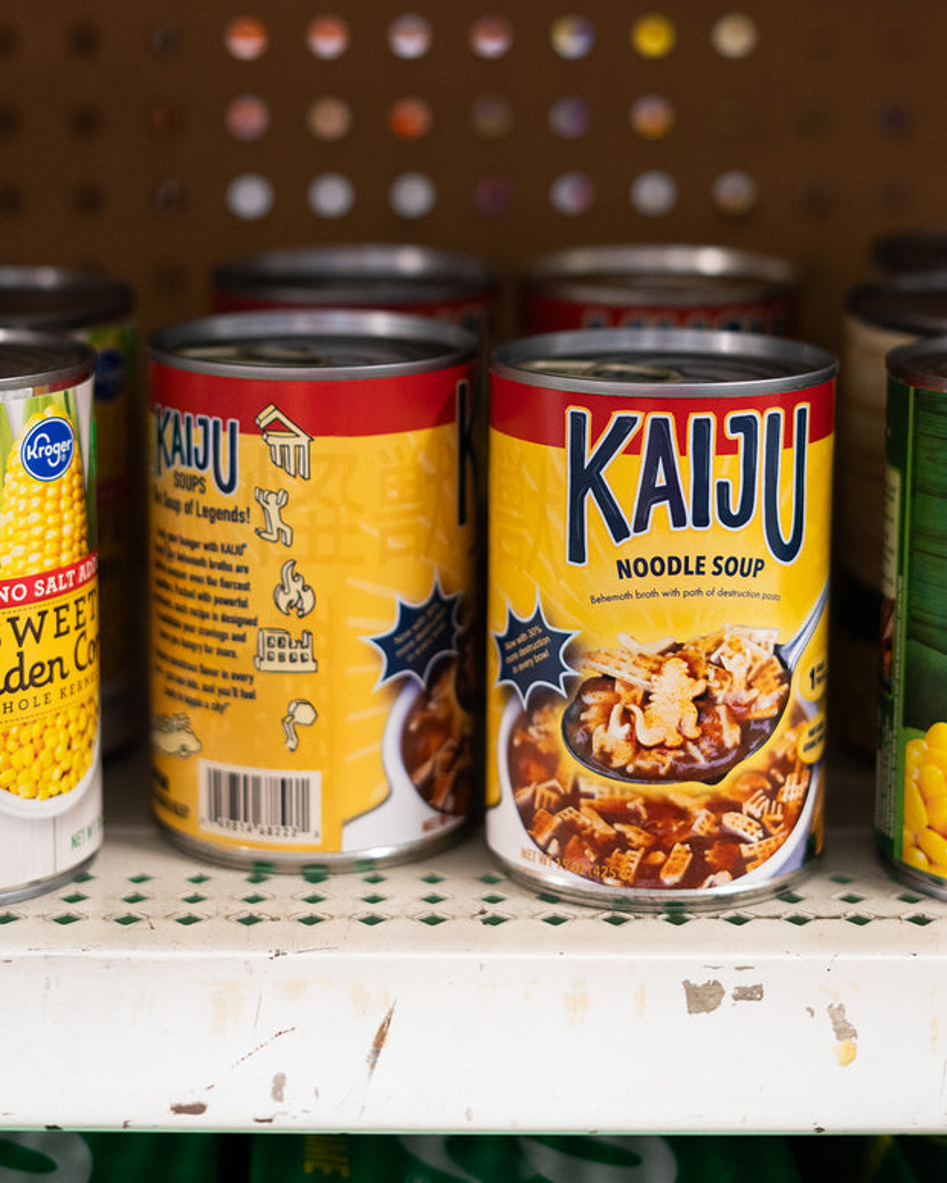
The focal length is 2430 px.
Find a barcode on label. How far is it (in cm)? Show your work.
Location: (260, 803)
Edges: (200, 792), (321, 812)
Span in pixels = √((321 - 200)² + (812 - 792)²) = 123 px
Real span ≈ 2.7 cm
Distance = focal length · real span / span in pixels = 2430 · 2.7 / 123 = 53.3 cm
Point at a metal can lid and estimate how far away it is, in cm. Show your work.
Location: (663, 362)
Edges: (492, 359), (834, 365)
Span in pixels = √((834 - 492)² + (365 - 359)²) = 342 px
Real span ≈ 7.8 cm
Distance = focal length · real span / span in pixels = 2430 · 7.8 / 342 = 55.4 cm
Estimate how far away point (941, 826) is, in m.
0.527
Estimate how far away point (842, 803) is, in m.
0.591
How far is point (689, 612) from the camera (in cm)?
50.9
